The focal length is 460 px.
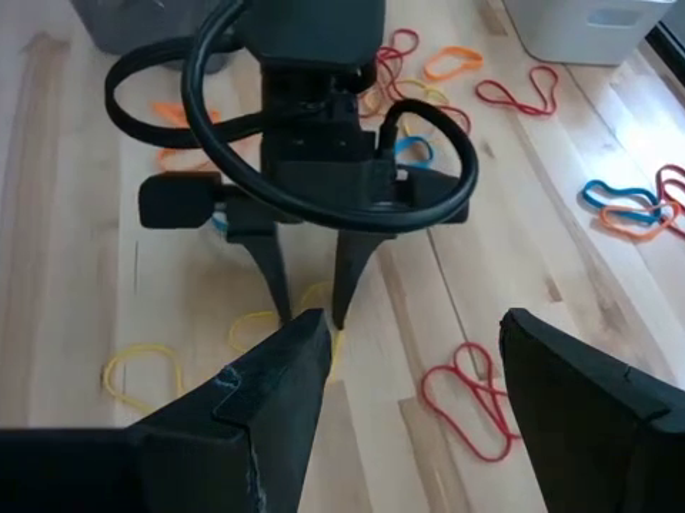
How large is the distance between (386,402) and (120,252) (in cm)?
20.6

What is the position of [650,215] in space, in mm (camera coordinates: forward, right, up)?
(387, 271, 36)

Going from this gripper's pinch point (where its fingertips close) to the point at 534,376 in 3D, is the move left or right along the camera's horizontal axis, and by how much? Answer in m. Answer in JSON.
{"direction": "right", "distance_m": 0.018}

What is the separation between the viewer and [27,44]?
425 millimetres

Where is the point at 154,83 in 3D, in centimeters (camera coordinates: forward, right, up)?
(41.5, -16.3, 15.2)

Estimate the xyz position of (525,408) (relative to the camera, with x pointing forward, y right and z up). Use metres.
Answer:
(0.089, 0.036, -0.030)

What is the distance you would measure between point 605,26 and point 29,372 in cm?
56.8

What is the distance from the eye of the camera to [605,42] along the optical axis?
0.464 m

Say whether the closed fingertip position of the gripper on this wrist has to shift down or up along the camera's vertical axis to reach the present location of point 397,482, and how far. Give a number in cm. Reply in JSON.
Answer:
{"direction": "down", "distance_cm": 11.4}

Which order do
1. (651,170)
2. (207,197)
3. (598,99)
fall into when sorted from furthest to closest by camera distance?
(598,99) > (651,170) > (207,197)

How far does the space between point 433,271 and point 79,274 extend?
24.2 cm

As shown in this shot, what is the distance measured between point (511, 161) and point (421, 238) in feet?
0.415

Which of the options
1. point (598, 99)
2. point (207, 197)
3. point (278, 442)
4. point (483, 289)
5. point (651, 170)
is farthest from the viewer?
point (598, 99)

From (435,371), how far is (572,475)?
235 mm

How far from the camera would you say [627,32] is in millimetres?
455

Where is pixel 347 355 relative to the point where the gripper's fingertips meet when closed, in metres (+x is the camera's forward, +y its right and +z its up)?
(0.196, -0.015, -0.047)

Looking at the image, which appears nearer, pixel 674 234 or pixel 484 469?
pixel 484 469

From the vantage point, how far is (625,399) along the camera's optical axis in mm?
62

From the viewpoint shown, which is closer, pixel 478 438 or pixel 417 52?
pixel 478 438

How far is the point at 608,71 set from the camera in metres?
0.491

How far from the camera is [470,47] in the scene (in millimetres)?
488

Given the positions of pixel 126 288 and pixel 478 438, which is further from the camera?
pixel 126 288

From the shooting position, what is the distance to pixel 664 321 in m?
0.336

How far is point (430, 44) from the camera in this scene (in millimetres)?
483

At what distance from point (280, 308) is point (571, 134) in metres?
0.331

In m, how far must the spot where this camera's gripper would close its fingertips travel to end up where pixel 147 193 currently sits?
0.207

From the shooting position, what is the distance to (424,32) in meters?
0.493
